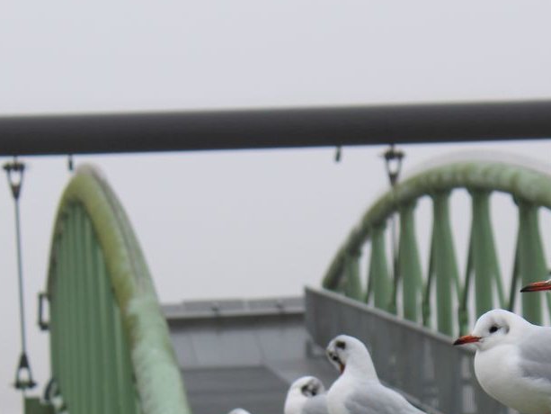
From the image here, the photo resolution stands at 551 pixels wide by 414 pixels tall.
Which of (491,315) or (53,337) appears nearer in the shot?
(491,315)

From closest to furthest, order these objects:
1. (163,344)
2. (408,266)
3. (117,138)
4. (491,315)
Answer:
(491,315)
(163,344)
(117,138)
(408,266)

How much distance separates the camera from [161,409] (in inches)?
562

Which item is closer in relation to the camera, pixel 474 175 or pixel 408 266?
pixel 474 175

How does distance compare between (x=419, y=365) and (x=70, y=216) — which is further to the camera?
(x=70, y=216)

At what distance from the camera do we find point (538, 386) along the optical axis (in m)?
5.14

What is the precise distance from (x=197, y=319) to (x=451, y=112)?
9.06 meters

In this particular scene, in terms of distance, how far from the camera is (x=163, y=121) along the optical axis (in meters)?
19.6

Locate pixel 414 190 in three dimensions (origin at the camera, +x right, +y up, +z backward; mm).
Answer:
(1550, 186, -23187)

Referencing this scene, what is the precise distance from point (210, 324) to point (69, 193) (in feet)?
20.3

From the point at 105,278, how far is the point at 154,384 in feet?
14.7

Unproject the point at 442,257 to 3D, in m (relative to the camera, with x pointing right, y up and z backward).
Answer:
(1.82, -0.55, -22.62)

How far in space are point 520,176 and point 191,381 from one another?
21.9 feet

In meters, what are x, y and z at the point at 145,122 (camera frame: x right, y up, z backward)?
(-1.21, 0.78, -19.53)

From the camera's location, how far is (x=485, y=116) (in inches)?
758

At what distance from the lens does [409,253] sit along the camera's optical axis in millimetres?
24322

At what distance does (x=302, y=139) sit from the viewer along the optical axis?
19.6 meters

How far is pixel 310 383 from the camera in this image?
996 cm

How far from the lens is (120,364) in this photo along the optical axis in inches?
694

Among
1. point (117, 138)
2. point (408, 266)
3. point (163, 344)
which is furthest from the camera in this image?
point (408, 266)

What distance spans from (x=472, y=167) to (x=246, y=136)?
2.35 metres

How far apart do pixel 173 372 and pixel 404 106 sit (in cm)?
522

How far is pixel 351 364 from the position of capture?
8.01 m
